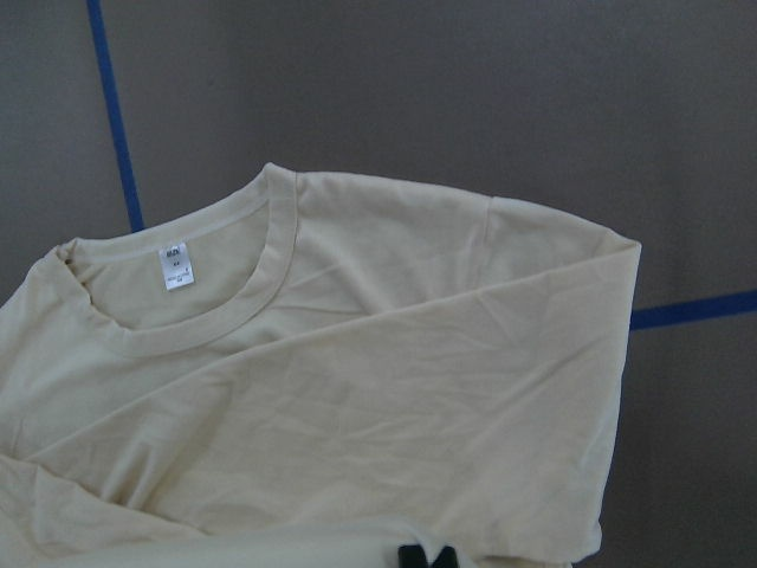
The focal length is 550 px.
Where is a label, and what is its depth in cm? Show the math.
Pixel: (174, 257)
Opposite edges: (170, 246), (181, 285)
Span in the image = sqrt((181 - 170)^2 + (285 - 246)^2) = 41 px
Real span ≈ 2.6 cm
Depth = focal length * real span / span in the image = 550 * 2.6 / 41 = 34.9 cm
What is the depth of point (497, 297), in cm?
28.8
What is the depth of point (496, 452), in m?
0.30
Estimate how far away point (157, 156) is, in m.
0.35
